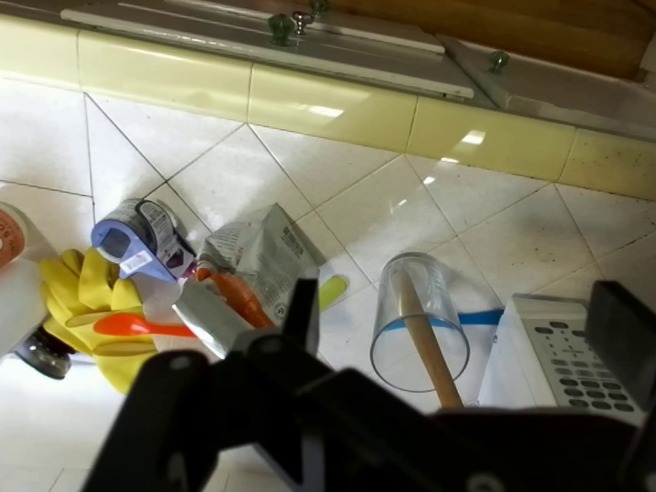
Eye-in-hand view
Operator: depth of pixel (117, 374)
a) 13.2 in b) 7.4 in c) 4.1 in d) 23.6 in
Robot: d)
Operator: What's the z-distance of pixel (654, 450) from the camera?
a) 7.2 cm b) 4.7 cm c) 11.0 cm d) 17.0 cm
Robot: a)
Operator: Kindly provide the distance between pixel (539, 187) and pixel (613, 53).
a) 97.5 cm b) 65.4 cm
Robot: a)
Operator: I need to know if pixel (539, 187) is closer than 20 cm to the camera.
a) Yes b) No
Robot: b)
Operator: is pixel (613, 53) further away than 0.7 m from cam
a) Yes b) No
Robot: a)
